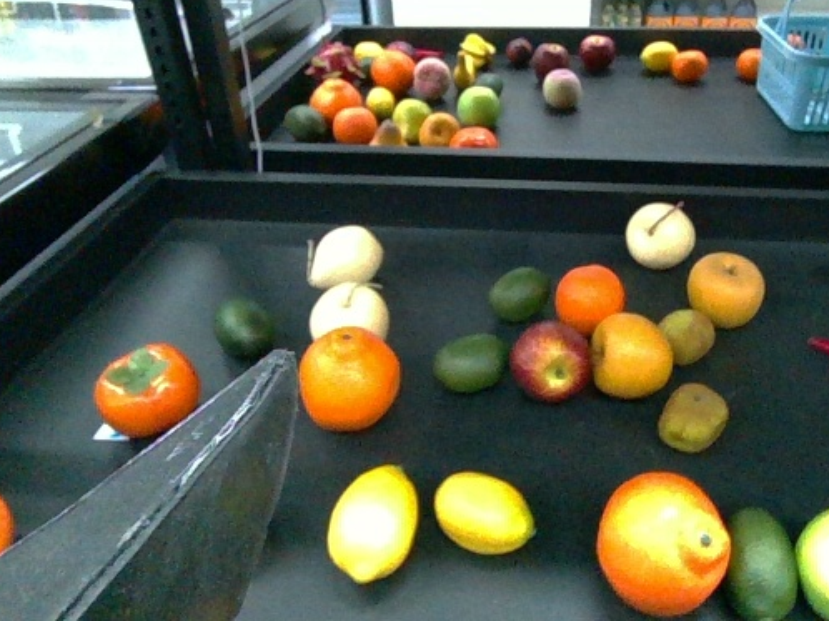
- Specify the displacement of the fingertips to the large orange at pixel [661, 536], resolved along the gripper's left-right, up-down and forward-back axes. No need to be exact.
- 10cm right, 35cm down and 22cm forward
